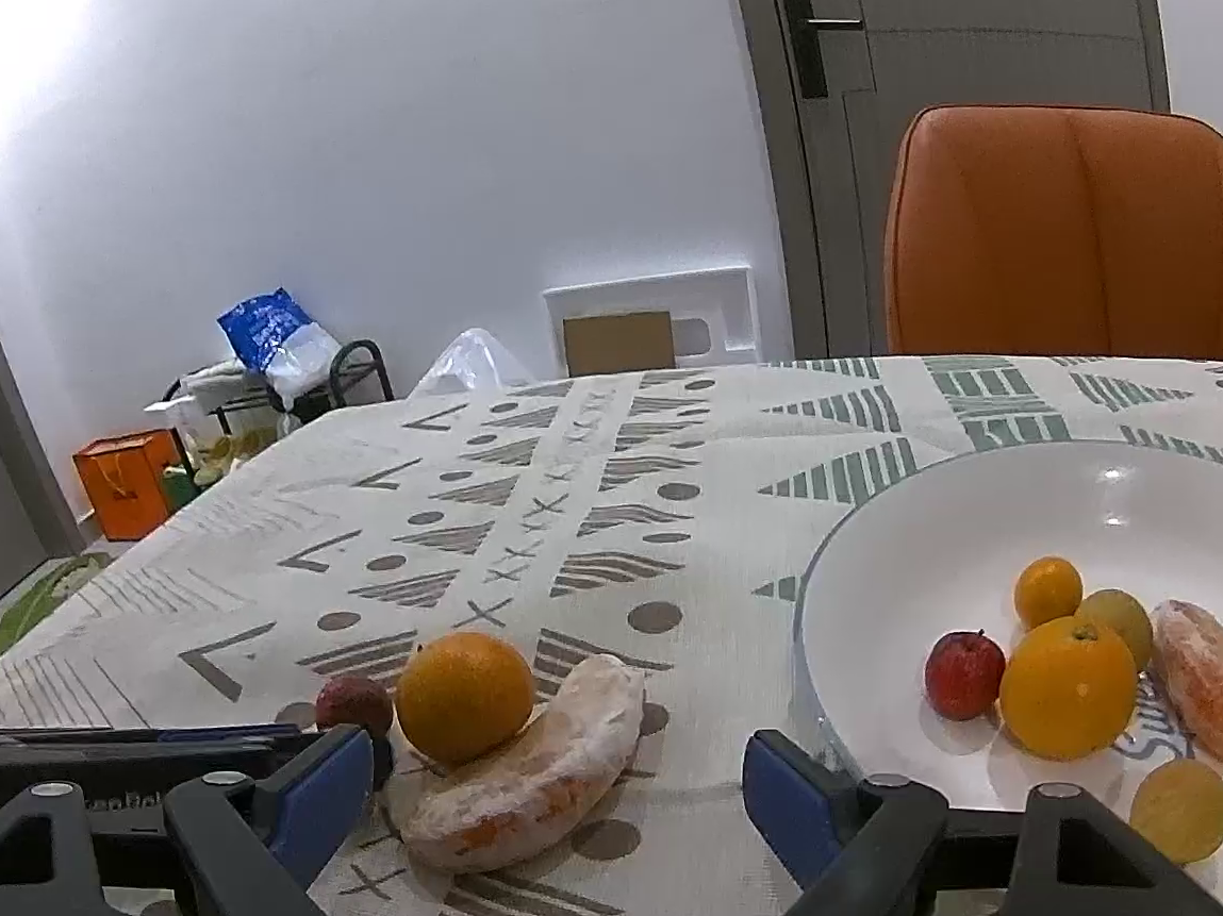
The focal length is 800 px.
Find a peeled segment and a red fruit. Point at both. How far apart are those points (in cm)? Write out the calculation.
Peeled segment: at (499, 810), depth: about 19.5 cm
Red fruit: at (967, 665), depth: about 19.1 cm
Offset across the image: about 12.9 cm
Depth offset = 19.5 - 19.1 = 0.4 cm
Distance = sqrt(offset across the image^2 + depth offset^2) = sqrt(12.9^2 + 0.4^2) = 12.9 cm
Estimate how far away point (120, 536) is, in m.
2.41
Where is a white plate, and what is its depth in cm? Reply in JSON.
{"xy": [931, 560], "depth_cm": 23.6}
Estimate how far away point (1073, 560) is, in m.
0.23
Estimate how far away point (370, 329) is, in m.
1.90
